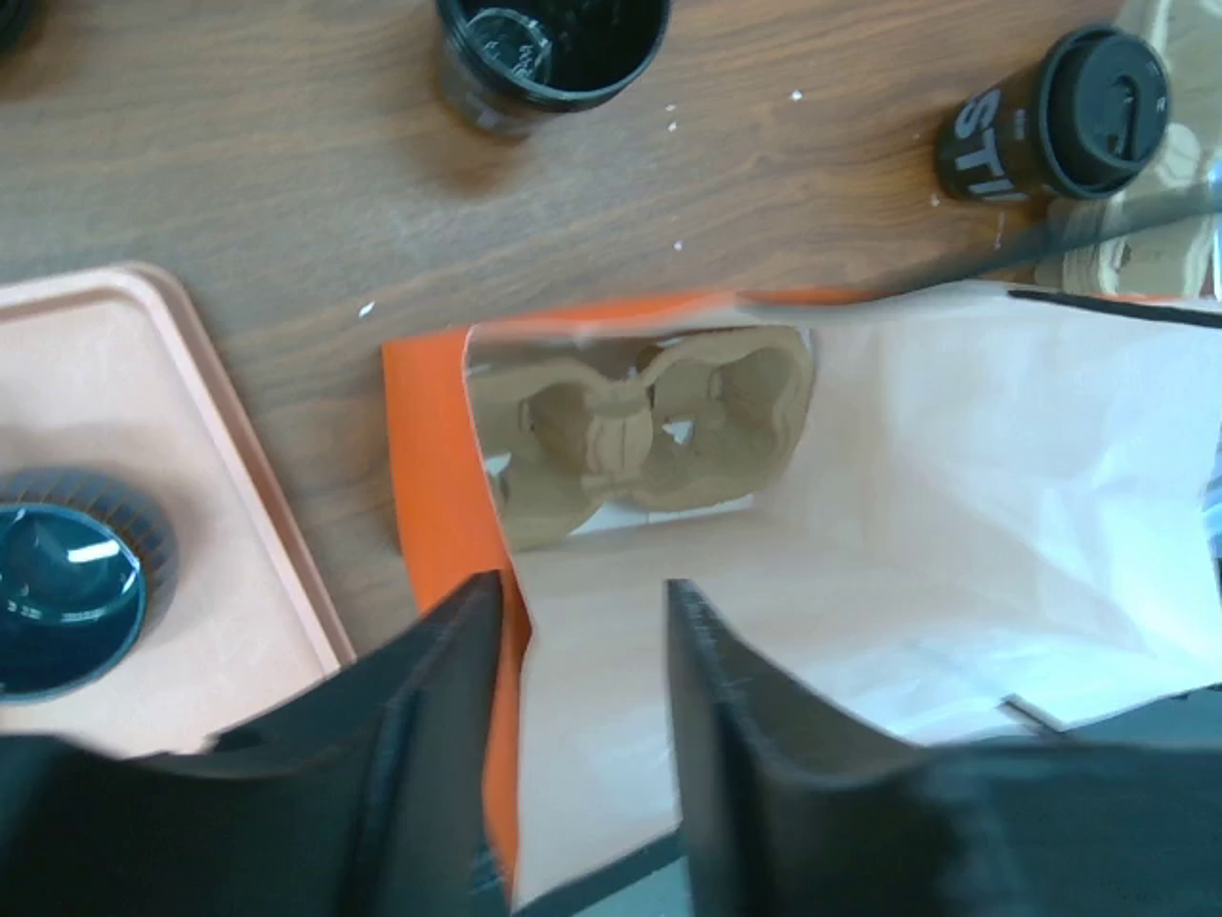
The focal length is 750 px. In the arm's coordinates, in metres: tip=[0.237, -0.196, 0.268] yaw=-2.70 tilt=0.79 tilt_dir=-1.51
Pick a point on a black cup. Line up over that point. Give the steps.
Black cup: pixel (1072, 128)
Going straight down, the gripper lands at: (425, 453)
Error right in the image ≈ 0.317 m
Error up in the image ≈ 0.171 m
Image right, in the arm's axes = (cos(yaw), sin(yaw)) = (cos(-2.70), sin(-2.70)) = (-0.904, -0.427)
Image up, in the arm's axes = (-sin(yaw), cos(yaw)) = (0.427, -0.904)
Move = error right × image right + error up × image up = 0.317 × (-0.904, -0.427) + 0.171 × (0.427, -0.904) = (-0.214, -0.290) m
Goal = tip + move = (0.237, -0.196) + (-0.214, -0.290) = (0.023, -0.486) m
Distance to move = √((-0.214)² + (-0.290)²) = 0.360 m
Lined up already (within 0.02 m)? 0.360 ≥ 0.02, so no
